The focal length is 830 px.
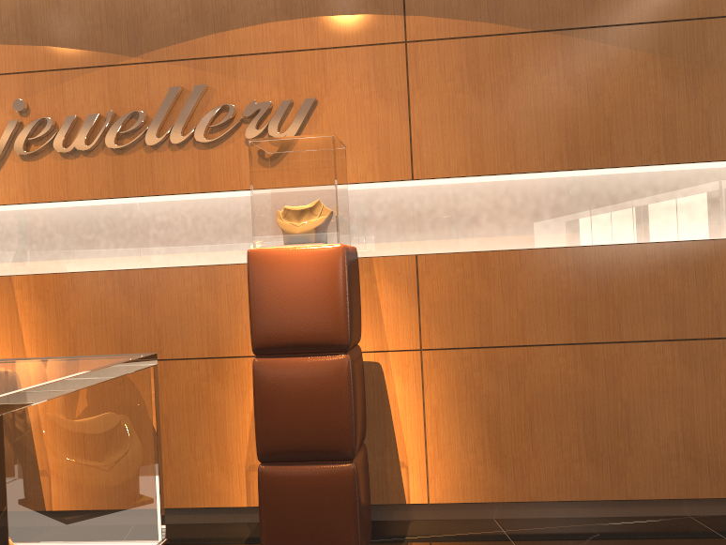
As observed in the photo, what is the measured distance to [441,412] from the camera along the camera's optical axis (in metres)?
4.48

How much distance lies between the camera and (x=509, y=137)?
443 centimetres

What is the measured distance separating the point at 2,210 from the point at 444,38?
2.67m

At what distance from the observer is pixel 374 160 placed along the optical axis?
4514 mm

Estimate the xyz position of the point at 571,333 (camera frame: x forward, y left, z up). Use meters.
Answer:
(4.40, -1.10, -0.32)

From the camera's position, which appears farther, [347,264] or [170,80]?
[170,80]

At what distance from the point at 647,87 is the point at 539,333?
1.40 metres

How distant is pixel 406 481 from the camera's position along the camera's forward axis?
177 inches

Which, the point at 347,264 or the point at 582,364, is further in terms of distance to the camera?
the point at 582,364

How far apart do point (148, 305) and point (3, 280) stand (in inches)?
34.3

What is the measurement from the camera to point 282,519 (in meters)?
3.74

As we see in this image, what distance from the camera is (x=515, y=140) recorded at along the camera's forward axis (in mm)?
4431

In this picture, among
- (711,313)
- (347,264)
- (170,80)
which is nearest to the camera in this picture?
(347,264)

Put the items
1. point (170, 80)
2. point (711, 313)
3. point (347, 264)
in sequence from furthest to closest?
point (170, 80) > point (711, 313) > point (347, 264)

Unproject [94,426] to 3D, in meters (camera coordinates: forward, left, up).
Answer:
(1.36, 0.44, -0.25)

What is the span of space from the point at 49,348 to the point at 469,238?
8.02ft

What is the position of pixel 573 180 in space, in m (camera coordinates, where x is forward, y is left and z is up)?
(4.41, -1.11, 0.49)

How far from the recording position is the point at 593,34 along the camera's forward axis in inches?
173

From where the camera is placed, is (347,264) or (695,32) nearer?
(347,264)

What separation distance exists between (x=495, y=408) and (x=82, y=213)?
2544mm

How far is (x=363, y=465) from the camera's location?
154 inches

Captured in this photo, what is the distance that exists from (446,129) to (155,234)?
5.61 feet

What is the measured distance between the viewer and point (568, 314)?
4.40 metres
